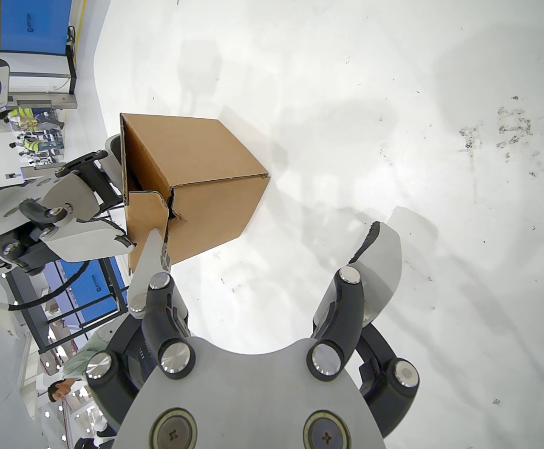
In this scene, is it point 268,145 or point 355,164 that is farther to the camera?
point 268,145

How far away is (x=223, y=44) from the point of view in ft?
0.512

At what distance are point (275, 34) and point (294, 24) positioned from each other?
15 millimetres

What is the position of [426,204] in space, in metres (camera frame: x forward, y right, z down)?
(0.097, 0.082, -0.007)

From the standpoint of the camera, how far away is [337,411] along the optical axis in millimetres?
48

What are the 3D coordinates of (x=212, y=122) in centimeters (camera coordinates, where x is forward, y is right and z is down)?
(17.5, -4.2, -8.3)

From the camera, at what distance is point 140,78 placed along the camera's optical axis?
10.54 inches

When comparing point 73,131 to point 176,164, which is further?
point 73,131

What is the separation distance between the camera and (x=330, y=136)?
121 millimetres

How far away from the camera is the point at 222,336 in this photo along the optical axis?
31.4 cm

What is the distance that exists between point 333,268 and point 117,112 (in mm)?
439

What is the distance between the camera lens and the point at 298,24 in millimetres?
113

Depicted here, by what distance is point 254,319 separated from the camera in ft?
0.773

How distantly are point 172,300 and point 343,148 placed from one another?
117 mm

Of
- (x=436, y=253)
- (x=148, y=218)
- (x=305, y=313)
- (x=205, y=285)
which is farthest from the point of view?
(x=205, y=285)

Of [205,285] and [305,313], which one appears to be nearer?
[305,313]

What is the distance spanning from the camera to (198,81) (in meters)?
0.190

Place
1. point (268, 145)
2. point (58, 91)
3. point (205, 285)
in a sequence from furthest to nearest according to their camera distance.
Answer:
point (58, 91) → point (205, 285) → point (268, 145)

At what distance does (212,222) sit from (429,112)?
14.2cm

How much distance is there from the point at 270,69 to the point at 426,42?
0.090m

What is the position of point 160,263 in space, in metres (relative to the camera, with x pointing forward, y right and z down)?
(0.098, -0.049, 0.022)

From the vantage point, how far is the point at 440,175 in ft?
0.294

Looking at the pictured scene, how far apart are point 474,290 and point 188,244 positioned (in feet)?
0.560
